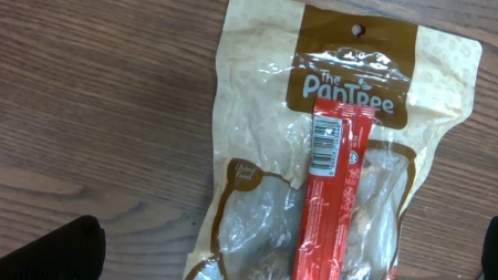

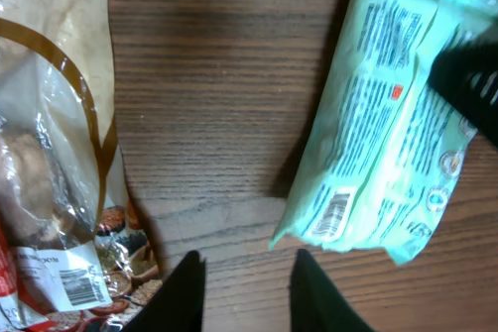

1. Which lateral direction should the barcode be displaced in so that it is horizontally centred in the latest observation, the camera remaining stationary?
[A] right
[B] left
[A] right
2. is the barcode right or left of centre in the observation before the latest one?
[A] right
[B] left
[A] right
